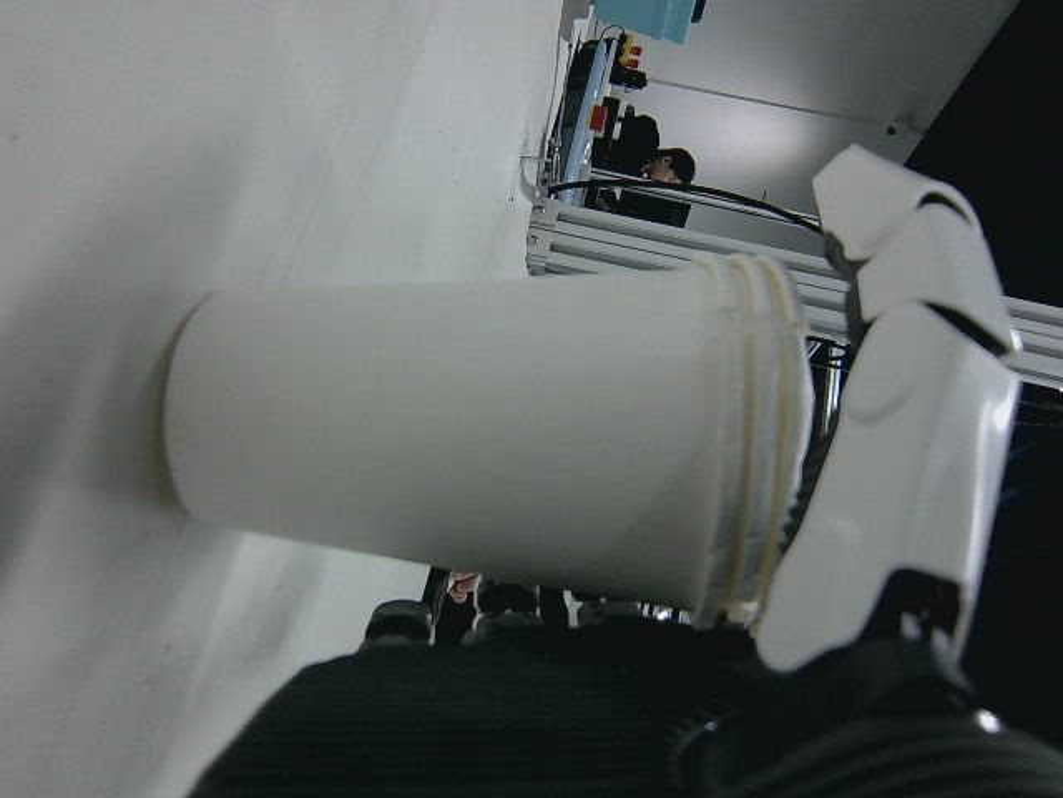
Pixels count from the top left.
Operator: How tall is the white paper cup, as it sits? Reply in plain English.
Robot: The white paper cup rises 114mm from the table.
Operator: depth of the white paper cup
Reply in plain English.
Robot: The depth of the white paper cup is 129mm.
